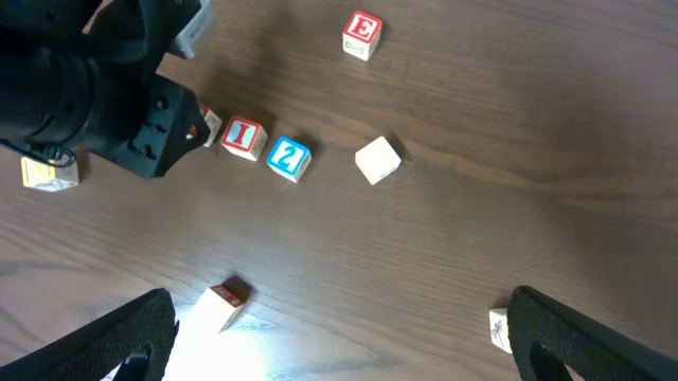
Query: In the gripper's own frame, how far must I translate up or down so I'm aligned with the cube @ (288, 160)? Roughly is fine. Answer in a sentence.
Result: The TCP, moving up or down in the gripper's own frame to center on the cube @ (288, 160), needs to go 4 centimetres down.
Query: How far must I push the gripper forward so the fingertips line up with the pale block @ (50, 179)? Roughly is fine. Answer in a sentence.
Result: The along-axis distance from the fingertips to the pale block @ (50, 179) works out to 22 centimetres.
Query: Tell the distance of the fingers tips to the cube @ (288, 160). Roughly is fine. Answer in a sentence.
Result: The distance from the fingertips to the cube @ (288, 160) is 23 centimetres.
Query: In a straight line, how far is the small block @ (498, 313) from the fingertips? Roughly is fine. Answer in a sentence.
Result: The small block @ (498, 313) is located 25 centimetres from the end effector's fingertips.
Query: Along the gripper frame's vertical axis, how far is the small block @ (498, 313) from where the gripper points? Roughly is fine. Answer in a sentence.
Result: The up/down move of the end effector in its own frame that lines it up with the small block @ (498, 313) is 15 centimetres down.
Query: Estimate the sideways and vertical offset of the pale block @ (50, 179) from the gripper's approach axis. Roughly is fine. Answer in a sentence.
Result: To center the pale block @ (50, 179) on the tool axis, the gripper moves 27 centimetres left and 5 centimetres down.
